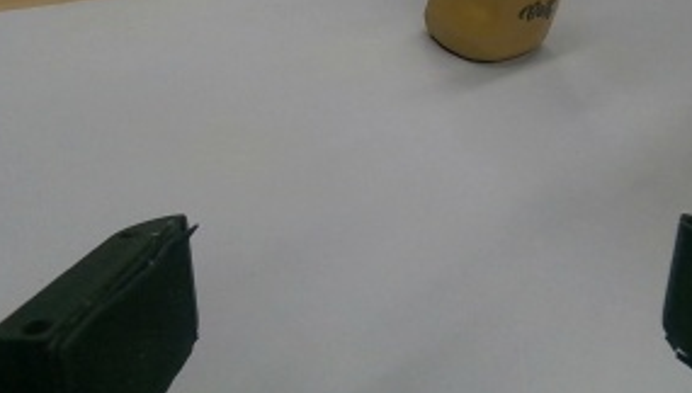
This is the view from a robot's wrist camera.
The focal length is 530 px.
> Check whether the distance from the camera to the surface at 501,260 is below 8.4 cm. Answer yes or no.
No
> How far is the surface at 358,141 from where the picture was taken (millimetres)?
259 mm
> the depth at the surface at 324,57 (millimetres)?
320 mm
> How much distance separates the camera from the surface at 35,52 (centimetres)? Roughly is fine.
30 cm
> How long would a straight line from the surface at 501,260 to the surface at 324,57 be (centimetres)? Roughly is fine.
18 cm
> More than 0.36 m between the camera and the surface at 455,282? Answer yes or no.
No
